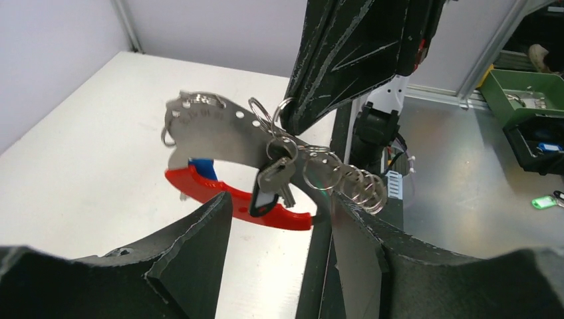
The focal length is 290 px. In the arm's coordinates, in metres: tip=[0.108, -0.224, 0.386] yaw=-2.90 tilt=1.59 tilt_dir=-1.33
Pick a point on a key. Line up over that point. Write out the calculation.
Key: at (276, 178)
Going straight down, the gripper lands: below the image
Offset right in the image ≈ -0.003 m
Offset up in the image ≈ 0.016 m
Image right, in the arm's axes = (cos(yaw), sin(yaw)) = (cos(-2.90), sin(-2.90)) = (-0.971, -0.239)
Image up, in the arm's axes = (-sin(yaw), cos(yaw)) = (0.239, -0.971)
Move = offset right × image right + offset up × image up = -0.003 × (-0.971, -0.239) + 0.016 × (0.239, -0.971) = (0.007, -0.015) m
New position = tip + move = (0.108, -0.224) + (0.007, -0.015) = (0.115, -0.239) m
Distance to move = √(0.007² + (-0.015)²) = 0.017 m
Already lined up (within 0.02 m)? 0.017 < 0.02, so yes
